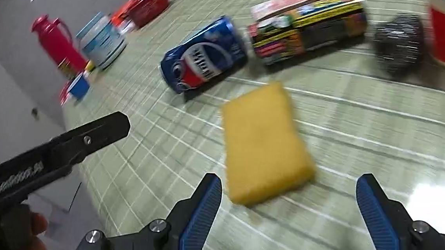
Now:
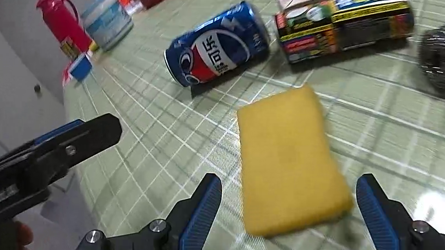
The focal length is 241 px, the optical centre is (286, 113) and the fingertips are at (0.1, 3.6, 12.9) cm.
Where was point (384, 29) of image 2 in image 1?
[341, 29]
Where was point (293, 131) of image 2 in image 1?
[266, 119]
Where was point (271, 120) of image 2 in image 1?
[247, 112]
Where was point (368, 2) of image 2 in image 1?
[326, 6]
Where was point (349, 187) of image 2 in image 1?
[313, 159]
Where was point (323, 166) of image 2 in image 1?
[290, 142]
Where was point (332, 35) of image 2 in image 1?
[297, 39]
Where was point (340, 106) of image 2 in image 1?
[306, 97]
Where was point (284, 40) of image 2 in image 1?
[257, 46]
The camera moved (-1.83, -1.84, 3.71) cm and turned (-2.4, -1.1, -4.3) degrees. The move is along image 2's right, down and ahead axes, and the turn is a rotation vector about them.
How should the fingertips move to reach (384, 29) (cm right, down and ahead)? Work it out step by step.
In image 1: (341, 29)
Lens distortion: too large to triangulate
Depth ≈ 19.9 cm
Right of the camera ≈ 9.0 cm
Down from the camera ≈ -7.7 cm
From the fingertips = (right, down, depth) - fingertips = (9.0, -7.7, 19.9) - (0.1, 3.6, 12.9) = (8.9, -11.3, 7.0) cm
Is that point where the fingertips would close? no
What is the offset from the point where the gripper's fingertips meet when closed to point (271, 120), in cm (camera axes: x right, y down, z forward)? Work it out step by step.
In image 1: (247, 112)
Lens distortion: small
Corrected for the turn = (247, 112) rotated by (2.4, 1.1, 4.3) degrees = (252, 99)
Disparity in y = 99 - 120 = -21 px
Pixels from centre = 99 - 113 = -14 px
Depth = (focal length · move down - pixels from centre · move ahead) / disparity = (241 · (-1.84) - (-14) · 3.71) / (-21) = (-443.44 - (-51.94)) / (-21) = -391.5 / (-21) = 18.6 cm
Right of the camera = (x - centre x) · depth / focal length = (271 - 286) · 18.6 / 241 = -1.2 cm
Down from the camera = (y - centre y) · depth / focal length = (120 - 113) · 18.6 / 241 = 0.5 cm
From the fingertips = (right, down, depth) - fingertips = (-1.2, 0.5, 18.6) - (0.1, 3.6, 12.9) = (-1.3, -3.1, 5.7) cm
Is that point where the fingertips would close? no
